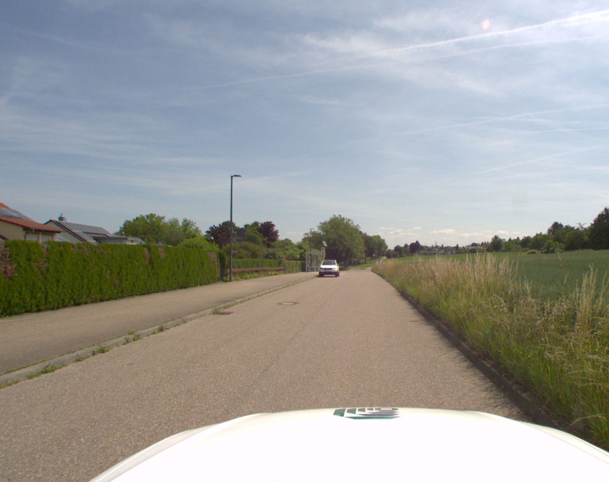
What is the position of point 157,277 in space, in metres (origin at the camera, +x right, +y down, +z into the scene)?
(-5.45, 1.42, 16.11)

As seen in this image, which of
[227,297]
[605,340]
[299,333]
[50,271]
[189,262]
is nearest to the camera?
[605,340]

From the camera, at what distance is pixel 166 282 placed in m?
16.7

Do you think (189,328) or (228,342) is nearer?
(228,342)

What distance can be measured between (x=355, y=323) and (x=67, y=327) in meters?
6.09

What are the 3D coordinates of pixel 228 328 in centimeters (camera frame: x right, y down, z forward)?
(-163, 196, 918)

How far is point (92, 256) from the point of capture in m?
12.8

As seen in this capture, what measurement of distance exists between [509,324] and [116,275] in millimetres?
12396

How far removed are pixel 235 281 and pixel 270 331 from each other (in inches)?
648

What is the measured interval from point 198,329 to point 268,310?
10.9 feet

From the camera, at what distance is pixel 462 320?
21.3ft

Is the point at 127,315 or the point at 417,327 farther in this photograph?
the point at 127,315

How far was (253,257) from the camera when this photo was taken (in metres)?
33.8

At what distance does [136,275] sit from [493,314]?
41.4ft

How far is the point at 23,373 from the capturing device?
5.68 metres

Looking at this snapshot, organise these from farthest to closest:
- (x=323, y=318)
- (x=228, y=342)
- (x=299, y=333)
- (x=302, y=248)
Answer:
1. (x=302, y=248)
2. (x=323, y=318)
3. (x=299, y=333)
4. (x=228, y=342)

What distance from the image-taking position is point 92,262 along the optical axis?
12.7m

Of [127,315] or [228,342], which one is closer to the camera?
[228,342]

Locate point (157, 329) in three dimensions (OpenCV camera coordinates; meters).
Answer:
(-3.06, 1.89, 8.96)

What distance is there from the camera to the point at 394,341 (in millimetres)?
7163

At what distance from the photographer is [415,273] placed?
15032mm

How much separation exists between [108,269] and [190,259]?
18.5ft

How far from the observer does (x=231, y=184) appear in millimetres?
24130
